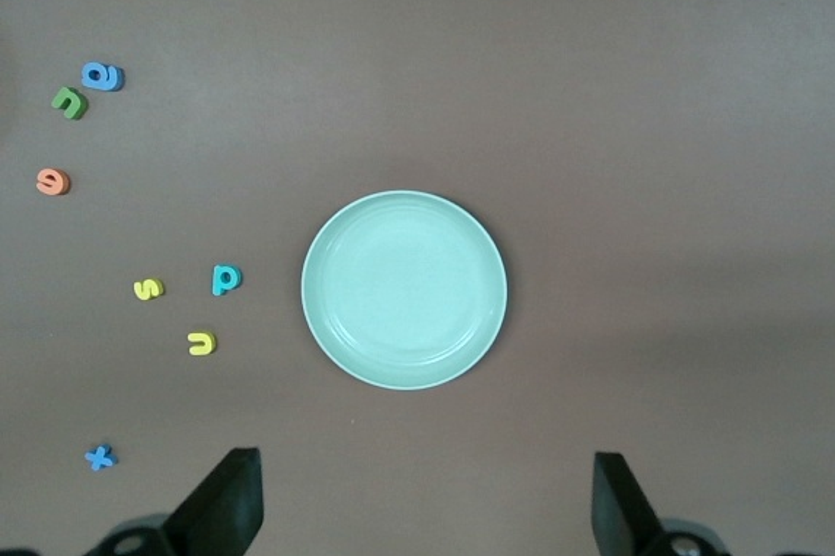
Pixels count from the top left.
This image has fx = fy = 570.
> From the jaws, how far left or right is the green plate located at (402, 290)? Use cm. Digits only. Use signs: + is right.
-5.2
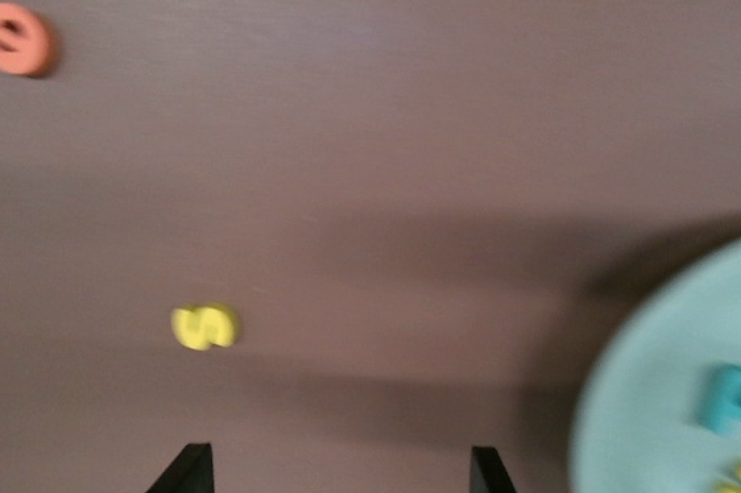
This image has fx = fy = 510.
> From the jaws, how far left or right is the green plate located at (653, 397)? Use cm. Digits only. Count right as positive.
+13.4
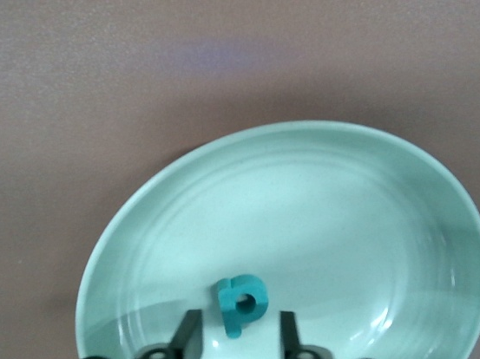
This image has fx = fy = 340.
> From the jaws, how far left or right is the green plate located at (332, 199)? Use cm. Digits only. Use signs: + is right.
+4.3
